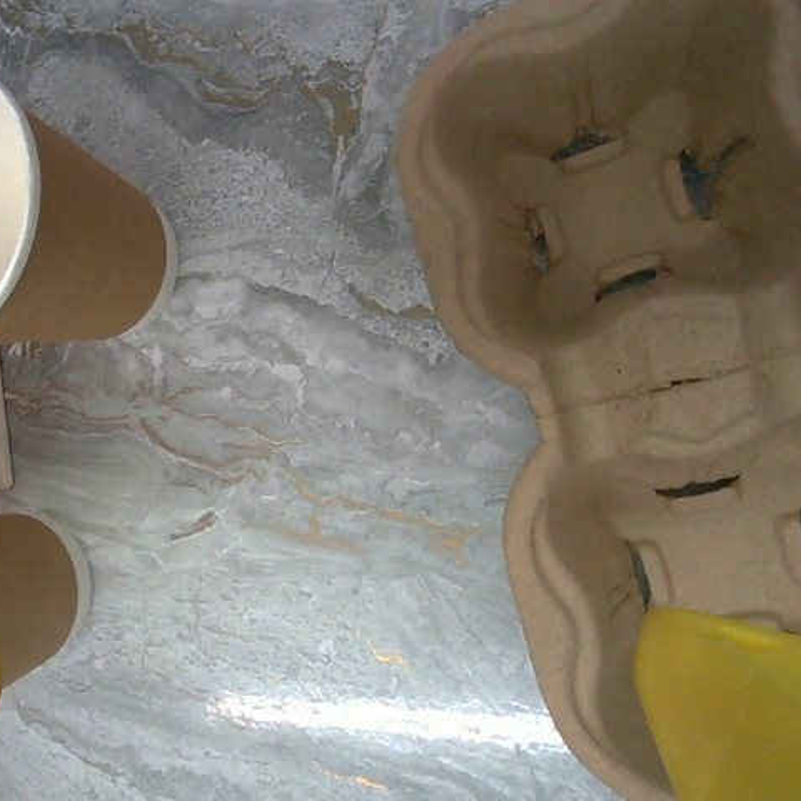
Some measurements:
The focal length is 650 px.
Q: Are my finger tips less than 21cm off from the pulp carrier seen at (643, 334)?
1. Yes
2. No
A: 1. Yes
